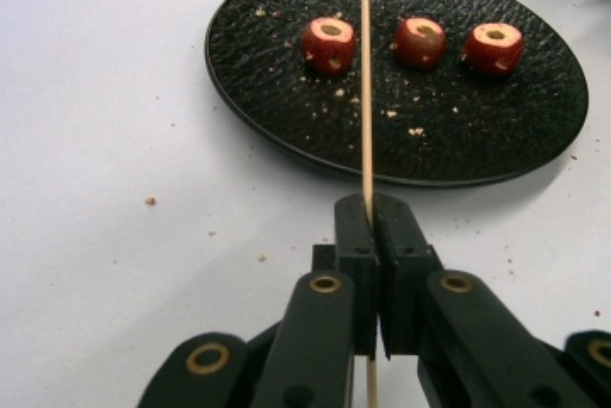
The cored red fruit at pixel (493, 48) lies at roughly 19.8 centimeters from the camera.
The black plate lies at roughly 18.6 centimeters from the camera.
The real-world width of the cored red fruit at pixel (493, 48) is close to 3.1 centimeters.
